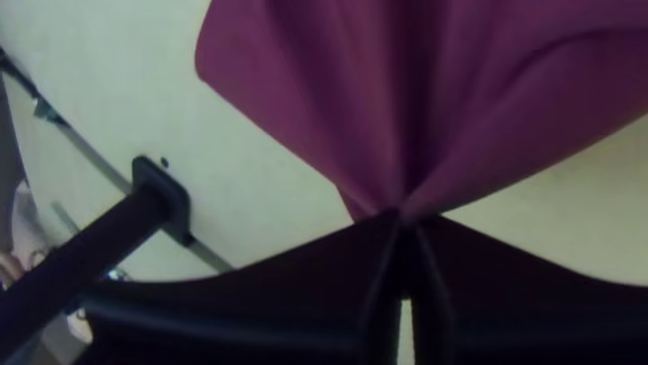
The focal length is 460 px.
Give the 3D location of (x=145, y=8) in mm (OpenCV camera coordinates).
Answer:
(-91, -80, 203)

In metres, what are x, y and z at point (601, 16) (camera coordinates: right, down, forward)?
(0.075, -0.044, 0.102)

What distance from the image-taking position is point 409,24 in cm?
12.9

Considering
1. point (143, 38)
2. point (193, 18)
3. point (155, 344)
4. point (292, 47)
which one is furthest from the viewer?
point (143, 38)

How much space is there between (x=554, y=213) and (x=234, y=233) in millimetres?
170

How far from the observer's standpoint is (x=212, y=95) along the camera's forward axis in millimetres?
207

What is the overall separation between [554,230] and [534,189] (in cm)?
2.0

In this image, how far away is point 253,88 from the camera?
177 millimetres

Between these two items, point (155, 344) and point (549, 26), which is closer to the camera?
point (155, 344)

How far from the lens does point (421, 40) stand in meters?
0.129

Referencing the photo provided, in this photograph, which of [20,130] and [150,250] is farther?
[20,130]

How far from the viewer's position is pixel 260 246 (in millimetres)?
251

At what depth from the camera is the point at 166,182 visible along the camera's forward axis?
0.859ft

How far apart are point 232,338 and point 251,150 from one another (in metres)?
0.176

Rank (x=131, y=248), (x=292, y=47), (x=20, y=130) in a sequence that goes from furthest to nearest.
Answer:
1. (x=20, y=130)
2. (x=131, y=248)
3. (x=292, y=47)

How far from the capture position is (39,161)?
40.5 cm

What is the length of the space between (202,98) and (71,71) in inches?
5.35

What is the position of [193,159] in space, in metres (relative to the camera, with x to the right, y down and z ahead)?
(-0.070, -0.010, 0.241)

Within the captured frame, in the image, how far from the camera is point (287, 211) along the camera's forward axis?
22.2 cm

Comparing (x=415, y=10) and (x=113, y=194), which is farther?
(x=113, y=194)

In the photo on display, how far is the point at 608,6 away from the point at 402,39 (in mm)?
61

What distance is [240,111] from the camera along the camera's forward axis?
0.650ft
